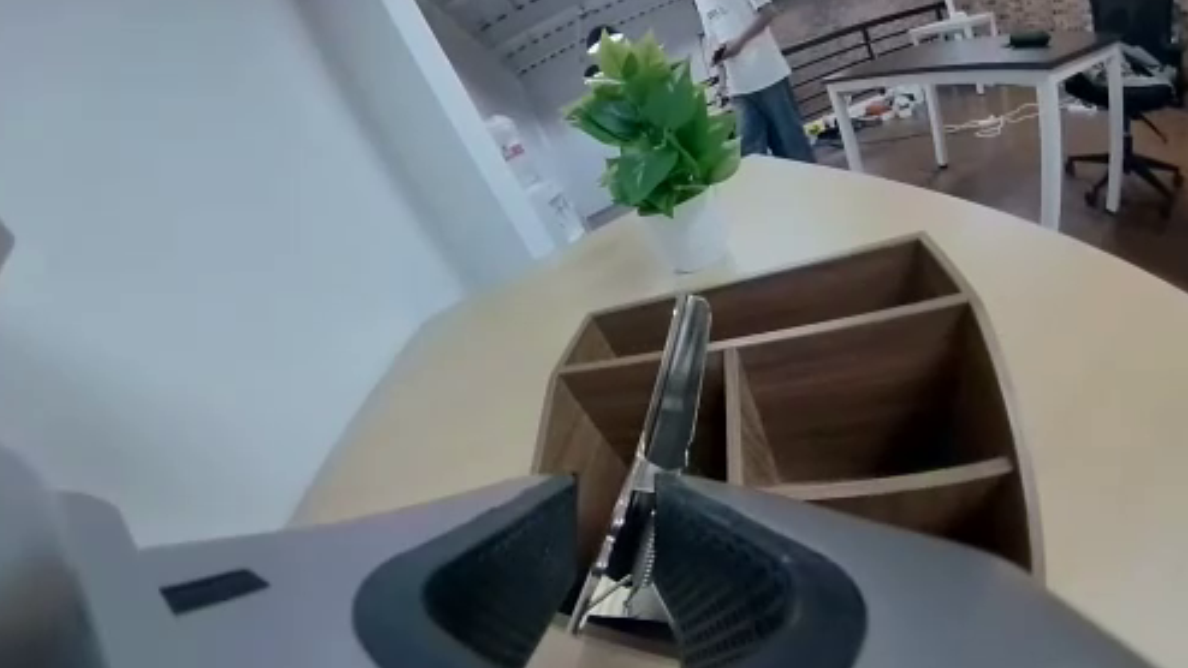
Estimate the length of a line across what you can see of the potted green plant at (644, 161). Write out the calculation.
Real span ≈ 13.0 cm
Opposite edges: (611, 191), (705, 109)
Apparent span = √((705 − 611)² + (191 − 109)²) = 125 px
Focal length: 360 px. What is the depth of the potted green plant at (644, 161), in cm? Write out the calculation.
Distance = focal length × real span / apparent span = 360 × 13.0 / 125 = 37.4 cm
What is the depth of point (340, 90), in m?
0.880
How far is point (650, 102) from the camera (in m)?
0.342
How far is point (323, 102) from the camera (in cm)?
80.1
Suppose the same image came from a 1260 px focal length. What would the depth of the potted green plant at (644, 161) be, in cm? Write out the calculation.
Distance = focal length × real span / apparent span = 1260 × 13.0 / 125 = 131.0 cm
